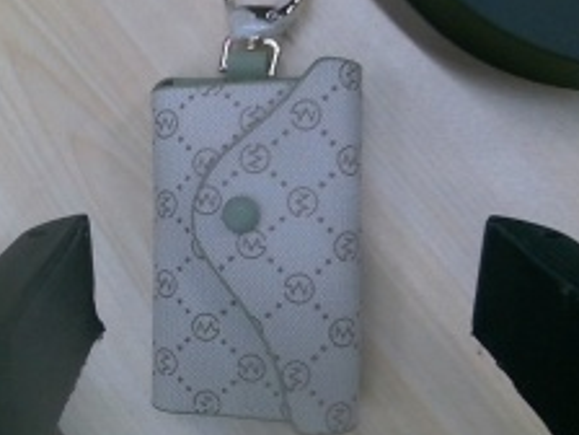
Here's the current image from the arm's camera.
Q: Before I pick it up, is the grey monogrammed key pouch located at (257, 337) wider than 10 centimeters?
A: No
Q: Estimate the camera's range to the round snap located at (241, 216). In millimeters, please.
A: ~158 millimeters
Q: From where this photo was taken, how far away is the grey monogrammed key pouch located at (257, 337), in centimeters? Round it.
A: ~16 centimeters
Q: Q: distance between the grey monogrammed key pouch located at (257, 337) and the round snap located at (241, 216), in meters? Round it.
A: ~0.04 meters
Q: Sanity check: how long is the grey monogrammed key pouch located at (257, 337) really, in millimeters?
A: ~100 millimeters
